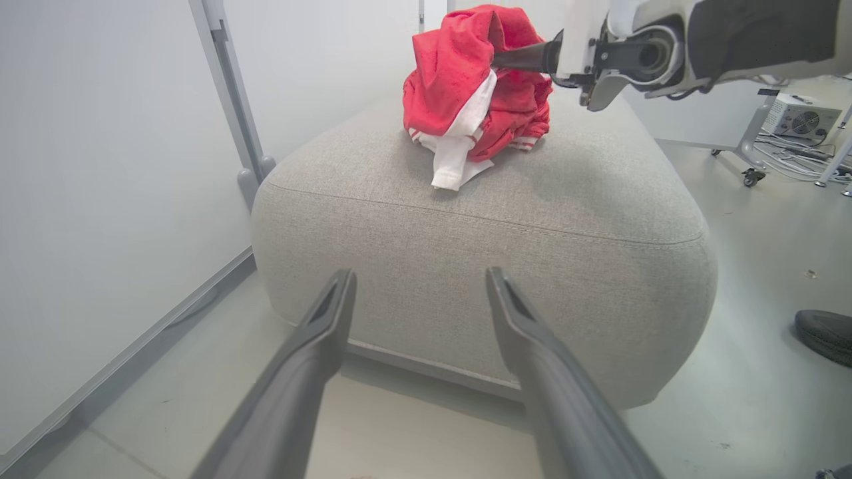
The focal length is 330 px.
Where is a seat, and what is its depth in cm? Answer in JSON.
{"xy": [466, 265], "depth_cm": 33.0}
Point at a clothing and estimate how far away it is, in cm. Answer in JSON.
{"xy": [466, 73], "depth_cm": 29.0}
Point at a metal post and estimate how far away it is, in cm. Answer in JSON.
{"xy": [232, 100], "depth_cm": 62.1}
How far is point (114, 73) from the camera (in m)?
0.426
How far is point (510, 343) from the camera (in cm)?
8.1
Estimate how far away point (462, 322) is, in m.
0.364
